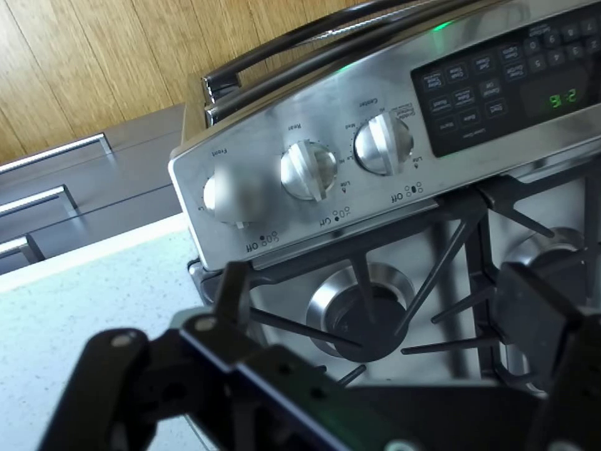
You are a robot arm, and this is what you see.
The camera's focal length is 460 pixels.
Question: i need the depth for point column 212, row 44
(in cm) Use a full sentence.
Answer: Looking through the camera, point column 212, row 44 is about 121.7cm away.

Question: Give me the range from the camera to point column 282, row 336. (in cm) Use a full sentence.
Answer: Along the camera's viewing axis, point column 282, row 336 is 49.0cm out.

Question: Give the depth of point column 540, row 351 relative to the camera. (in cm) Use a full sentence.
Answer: Point column 540, row 351 is at a depth of 13.5cm.

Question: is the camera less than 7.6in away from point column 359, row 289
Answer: no

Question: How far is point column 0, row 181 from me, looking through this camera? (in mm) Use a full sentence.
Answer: The distance between the lens and point column 0, row 181 is 888mm.

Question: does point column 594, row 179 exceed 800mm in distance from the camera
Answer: no

